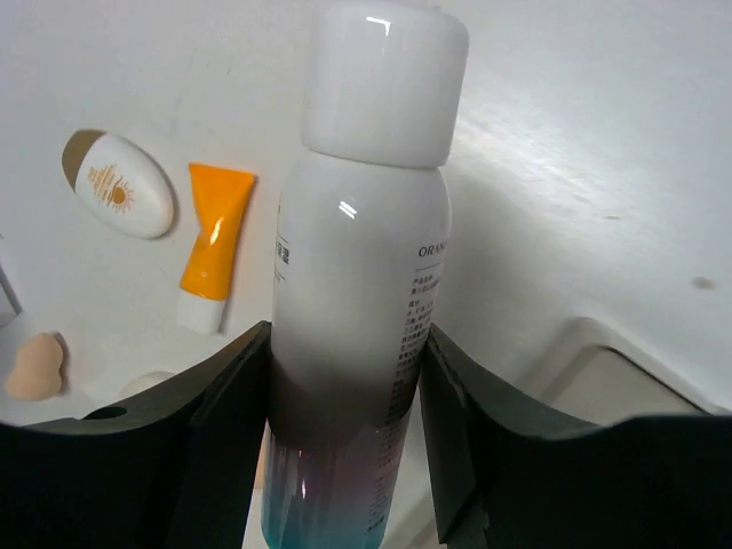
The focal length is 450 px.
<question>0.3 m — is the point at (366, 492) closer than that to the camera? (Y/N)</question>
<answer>Y.</answer>
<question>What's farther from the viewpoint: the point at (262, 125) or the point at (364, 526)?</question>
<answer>The point at (262, 125).</answer>
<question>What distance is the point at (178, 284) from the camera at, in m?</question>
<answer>0.341 m.</answer>
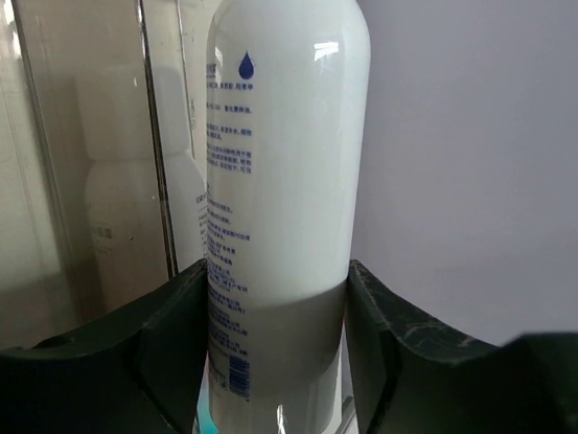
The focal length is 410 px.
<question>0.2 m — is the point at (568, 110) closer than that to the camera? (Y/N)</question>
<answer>N.</answer>
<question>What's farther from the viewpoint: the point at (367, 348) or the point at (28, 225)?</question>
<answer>The point at (28, 225).</answer>
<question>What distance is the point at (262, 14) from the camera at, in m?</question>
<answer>0.092 m.</answer>
